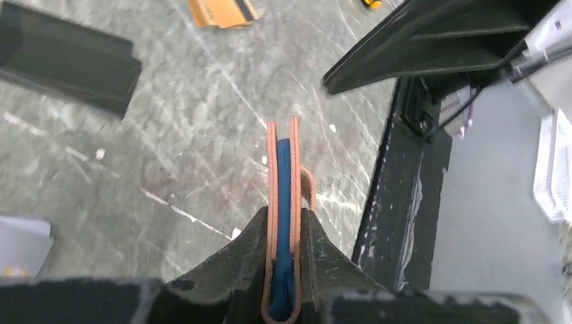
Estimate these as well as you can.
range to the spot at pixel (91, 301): 3 centimeters
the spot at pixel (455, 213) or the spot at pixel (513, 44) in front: the spot at pixel (513, 44)
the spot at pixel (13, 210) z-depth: 25 centimeters
